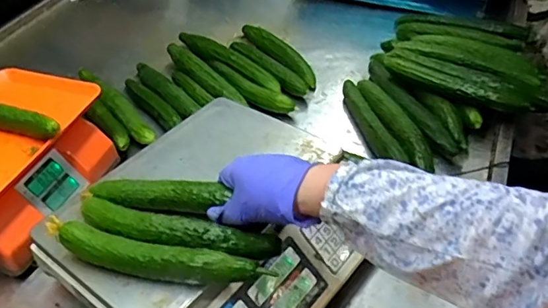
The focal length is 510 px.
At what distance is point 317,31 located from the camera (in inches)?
43.47

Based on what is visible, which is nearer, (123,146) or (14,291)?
(14,291)

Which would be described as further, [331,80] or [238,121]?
[331,80]

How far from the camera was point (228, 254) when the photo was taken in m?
0.487

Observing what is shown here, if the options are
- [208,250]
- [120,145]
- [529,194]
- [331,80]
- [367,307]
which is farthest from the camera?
[331,80]

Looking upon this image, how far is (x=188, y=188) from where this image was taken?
1.837 ft

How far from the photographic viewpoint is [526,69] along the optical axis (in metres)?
0.820

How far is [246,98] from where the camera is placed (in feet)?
2.935

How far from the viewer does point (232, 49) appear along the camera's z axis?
1008mm

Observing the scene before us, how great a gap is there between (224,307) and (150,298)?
0.077 m

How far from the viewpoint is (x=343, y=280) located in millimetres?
605

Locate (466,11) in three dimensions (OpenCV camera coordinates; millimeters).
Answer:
(397, -294, 1049)

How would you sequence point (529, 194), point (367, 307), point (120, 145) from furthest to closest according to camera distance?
point (120, 145)
point (367, 307)
point (529, 194)

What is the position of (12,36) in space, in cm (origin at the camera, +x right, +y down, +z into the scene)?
(-59.1, -26.5, 114.7)

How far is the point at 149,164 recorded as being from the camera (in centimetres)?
65.6

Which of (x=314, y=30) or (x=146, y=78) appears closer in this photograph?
(x=146, y=78)

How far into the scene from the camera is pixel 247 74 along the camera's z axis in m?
0.946

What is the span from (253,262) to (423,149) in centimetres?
38.3

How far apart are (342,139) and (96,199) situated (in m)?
0.427

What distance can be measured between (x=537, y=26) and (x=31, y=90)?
956 millimetres

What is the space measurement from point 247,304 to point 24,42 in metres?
0.913

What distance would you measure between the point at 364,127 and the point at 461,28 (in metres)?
0.319

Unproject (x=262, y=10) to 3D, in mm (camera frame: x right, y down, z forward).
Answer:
(-27, -333, 1183)
